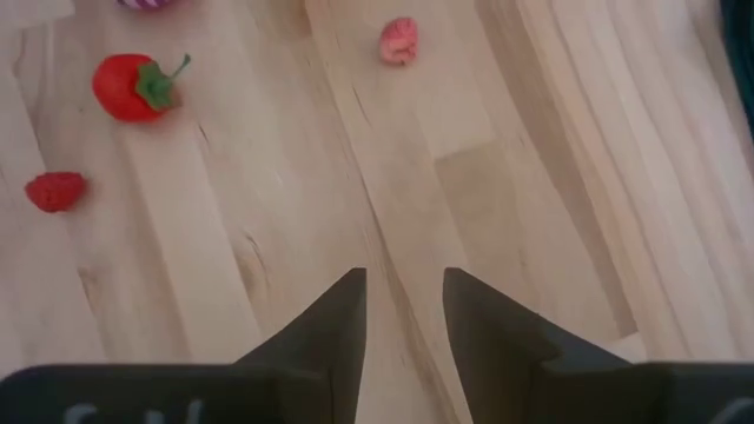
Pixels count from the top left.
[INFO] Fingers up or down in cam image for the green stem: up
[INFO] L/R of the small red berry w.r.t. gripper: left
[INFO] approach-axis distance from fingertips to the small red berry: 11 centimeters
